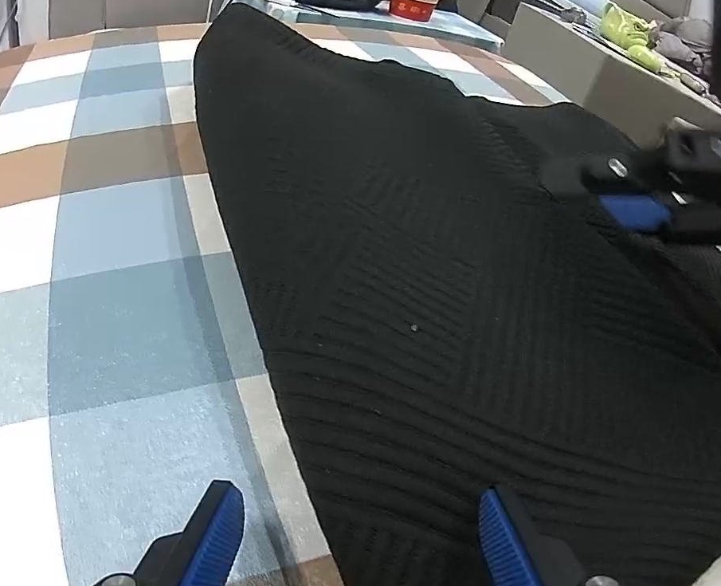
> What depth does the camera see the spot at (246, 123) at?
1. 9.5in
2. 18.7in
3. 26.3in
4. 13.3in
1
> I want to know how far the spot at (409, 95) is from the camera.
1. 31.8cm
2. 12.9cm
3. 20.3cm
1
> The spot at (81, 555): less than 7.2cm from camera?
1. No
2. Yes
1
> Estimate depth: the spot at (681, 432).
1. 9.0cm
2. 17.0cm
2
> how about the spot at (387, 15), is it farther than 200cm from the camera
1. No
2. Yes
1
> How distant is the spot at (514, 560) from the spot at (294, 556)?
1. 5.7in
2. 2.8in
2
